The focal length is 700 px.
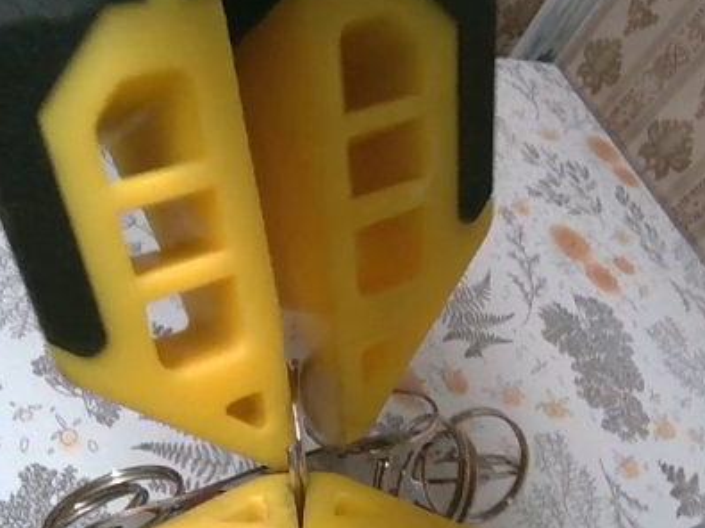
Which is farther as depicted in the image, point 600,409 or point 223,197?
point 600,409

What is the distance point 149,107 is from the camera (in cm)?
7.1

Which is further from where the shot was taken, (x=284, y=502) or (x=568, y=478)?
(x=568, y=478)

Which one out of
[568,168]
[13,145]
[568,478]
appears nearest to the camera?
[13,145]

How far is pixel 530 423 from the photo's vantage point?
497 mm

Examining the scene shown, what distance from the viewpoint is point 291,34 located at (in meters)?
0.075

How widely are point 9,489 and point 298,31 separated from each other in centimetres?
34.1

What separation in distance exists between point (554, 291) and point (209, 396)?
1.787ft

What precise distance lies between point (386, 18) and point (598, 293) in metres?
0.581

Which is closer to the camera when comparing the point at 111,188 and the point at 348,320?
the point at 111,188

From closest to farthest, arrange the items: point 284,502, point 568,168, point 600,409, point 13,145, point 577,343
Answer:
1. point 13,145
2. point 284,502
3. point 600,409
4. point 577,343
5. point 568,168

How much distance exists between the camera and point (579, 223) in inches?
26.37

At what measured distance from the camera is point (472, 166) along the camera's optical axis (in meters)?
0.089

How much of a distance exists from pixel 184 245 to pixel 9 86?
26mm

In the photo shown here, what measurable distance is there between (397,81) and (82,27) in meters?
0.037

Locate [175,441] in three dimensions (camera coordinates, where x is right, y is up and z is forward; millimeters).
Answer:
(-100, -100, 387)

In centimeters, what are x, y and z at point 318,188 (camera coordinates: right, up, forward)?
(-0.4, 0.9, 8.1)

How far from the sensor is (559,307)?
0.586 metres

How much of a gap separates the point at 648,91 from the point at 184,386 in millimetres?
834

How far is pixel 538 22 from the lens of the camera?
2.918 feet

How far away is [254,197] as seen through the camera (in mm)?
76

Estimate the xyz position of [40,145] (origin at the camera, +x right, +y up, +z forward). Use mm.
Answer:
(-29, 11, 62)

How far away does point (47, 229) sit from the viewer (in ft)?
0.212
